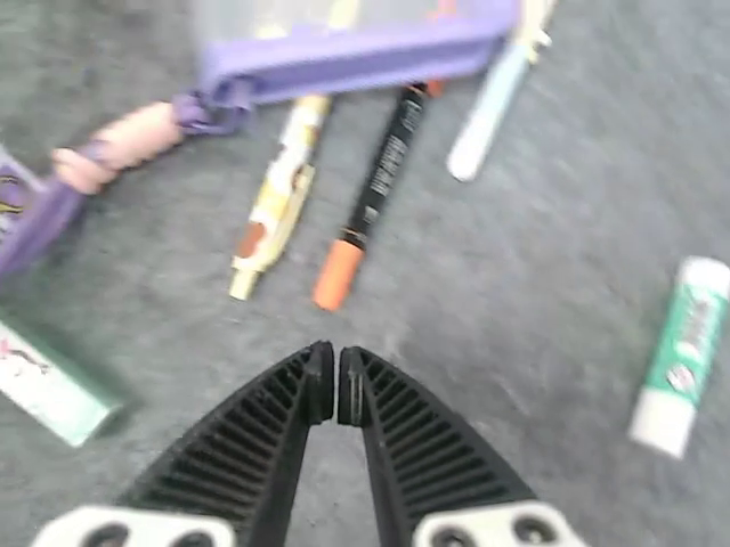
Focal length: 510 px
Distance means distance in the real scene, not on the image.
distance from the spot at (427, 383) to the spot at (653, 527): 114 mm
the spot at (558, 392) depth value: 215 mm
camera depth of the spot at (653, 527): 215 mm
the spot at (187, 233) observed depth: 195 mm
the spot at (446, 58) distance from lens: 213 mm
